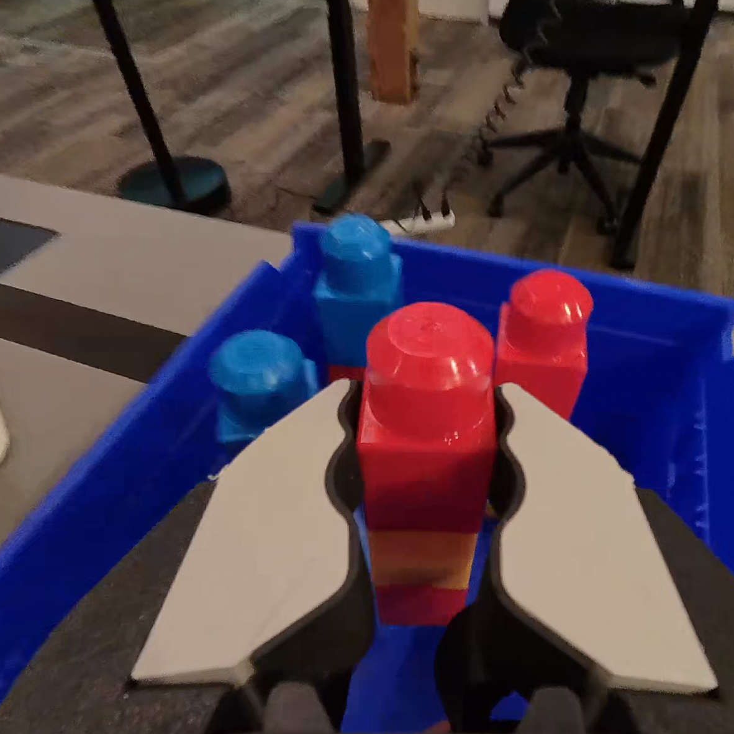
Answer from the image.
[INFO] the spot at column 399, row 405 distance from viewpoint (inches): 4.2
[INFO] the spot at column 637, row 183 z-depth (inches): 63.9
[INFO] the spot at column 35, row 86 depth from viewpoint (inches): 116.7
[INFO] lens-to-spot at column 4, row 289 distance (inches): 16.9
